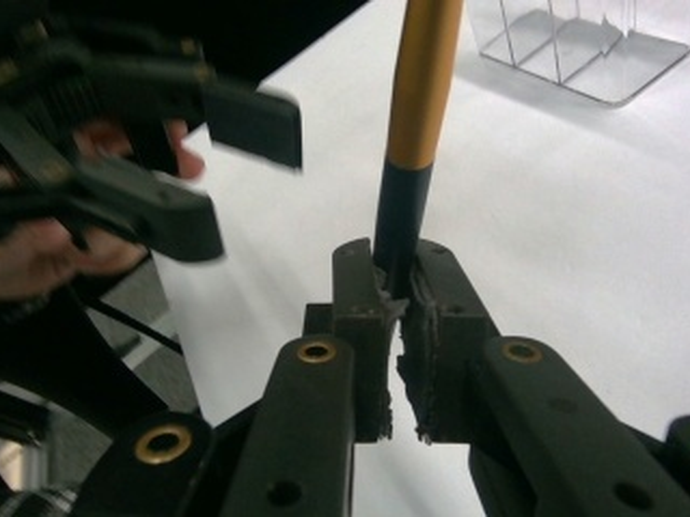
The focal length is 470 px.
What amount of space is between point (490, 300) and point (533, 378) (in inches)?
6.77

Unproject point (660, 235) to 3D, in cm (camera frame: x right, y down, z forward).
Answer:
(14.5, -1.0, 21.4)

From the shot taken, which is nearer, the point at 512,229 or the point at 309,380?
the point at 309,380

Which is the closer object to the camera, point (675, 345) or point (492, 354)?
point (492, 354)

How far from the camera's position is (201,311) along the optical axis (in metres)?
0.318

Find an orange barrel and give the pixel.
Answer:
(421, 74)

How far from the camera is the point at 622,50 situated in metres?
0.251

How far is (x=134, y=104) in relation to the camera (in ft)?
0.585

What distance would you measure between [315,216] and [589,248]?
0.563ft

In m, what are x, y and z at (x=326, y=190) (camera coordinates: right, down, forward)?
(-0.013, -0.048, 0.334)

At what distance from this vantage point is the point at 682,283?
0.198 metres

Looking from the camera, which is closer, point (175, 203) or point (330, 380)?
point (330, 380)

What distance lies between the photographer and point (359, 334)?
7.7 centimetres

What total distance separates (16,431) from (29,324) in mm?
1113

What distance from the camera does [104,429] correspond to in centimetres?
46.1

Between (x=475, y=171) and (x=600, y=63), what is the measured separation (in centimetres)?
9.2

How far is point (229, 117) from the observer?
16.3 centimetres

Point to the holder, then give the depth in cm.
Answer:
[585,48], 25.5 cm

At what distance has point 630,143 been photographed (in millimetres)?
250
